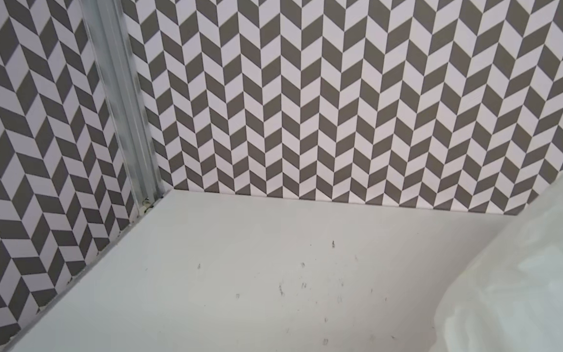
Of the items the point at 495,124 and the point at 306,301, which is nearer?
the point at 306,301

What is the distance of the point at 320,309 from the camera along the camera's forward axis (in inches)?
10.85

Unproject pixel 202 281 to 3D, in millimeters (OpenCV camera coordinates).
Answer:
(-77, 100, 312)

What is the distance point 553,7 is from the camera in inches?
14.61

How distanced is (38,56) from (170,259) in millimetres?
228

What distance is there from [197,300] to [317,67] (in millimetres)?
301

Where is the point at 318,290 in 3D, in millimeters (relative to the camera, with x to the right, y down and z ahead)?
(37, 104, 298)

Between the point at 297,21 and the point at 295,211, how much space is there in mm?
212

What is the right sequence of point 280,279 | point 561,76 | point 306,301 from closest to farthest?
1. point 306,301
2. point 280,279
3. point 561,76

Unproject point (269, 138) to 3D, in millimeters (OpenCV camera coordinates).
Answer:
(-14, -44, 476)

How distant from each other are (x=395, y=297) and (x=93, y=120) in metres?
0.41

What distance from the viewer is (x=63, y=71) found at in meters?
0.39

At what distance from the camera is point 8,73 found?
12.95 inches

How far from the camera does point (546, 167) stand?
42.1cm

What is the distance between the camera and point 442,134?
17.03 inches

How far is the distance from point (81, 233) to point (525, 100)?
55.9cm

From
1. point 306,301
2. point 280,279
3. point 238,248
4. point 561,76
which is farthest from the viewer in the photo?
point 561,76

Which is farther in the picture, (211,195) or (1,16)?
(211,195)

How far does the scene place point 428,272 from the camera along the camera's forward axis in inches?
12.58

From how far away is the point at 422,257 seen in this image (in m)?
0.34

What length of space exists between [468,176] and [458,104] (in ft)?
0.30

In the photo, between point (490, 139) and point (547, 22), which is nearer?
point (547, 22)

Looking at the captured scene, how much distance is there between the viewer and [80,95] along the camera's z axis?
0.42 m
